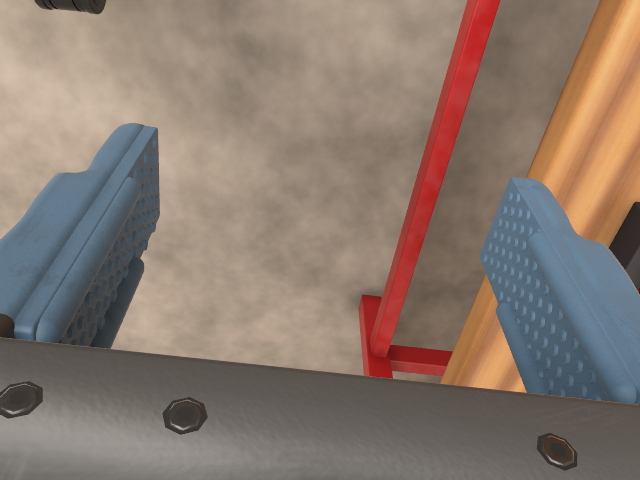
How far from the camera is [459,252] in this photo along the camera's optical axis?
58.71 inches

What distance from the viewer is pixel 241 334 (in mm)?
1672

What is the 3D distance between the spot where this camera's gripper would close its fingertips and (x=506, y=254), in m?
0.050

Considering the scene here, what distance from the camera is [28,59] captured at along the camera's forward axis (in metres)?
1.193

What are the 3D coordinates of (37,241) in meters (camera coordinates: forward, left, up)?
(0.095, 0.049, 0.000)

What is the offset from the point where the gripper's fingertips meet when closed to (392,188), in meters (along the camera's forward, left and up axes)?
(1.223, -0.181, 0.118)

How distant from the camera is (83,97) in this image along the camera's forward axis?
1.242 m

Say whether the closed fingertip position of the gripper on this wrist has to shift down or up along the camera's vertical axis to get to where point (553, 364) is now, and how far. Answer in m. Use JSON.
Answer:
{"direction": "down", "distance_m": 0.039}

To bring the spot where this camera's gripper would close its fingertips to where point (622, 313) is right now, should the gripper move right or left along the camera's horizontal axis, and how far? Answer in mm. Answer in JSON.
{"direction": "right", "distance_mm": 54}

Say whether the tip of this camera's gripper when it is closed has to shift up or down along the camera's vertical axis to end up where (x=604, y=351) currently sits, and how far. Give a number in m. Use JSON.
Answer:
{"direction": "down", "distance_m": 0.032}

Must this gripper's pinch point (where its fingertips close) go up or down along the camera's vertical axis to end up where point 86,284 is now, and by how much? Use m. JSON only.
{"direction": "down", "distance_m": 0.020}

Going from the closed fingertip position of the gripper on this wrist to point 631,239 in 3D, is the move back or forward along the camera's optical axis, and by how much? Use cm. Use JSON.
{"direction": "forward", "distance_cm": 31.2}

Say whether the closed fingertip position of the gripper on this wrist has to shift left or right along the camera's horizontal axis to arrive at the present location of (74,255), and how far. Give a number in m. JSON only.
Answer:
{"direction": "left", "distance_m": 0.046}

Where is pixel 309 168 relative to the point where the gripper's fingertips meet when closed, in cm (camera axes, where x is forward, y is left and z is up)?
(119.1, 2.9, 16.5)

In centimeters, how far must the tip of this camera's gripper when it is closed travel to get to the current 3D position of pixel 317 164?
119.8

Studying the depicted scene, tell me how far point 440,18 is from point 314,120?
1.149 feet

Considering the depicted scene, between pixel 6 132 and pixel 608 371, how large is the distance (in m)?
1.465

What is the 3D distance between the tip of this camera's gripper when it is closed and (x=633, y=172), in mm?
398

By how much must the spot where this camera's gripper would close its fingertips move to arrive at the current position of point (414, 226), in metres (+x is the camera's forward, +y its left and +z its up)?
(1.002, -0.198, 0.016)

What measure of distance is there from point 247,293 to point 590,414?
1.534m
